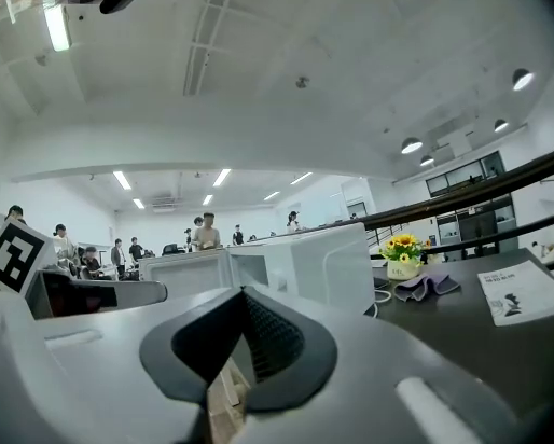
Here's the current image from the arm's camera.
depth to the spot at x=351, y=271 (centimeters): 39.0
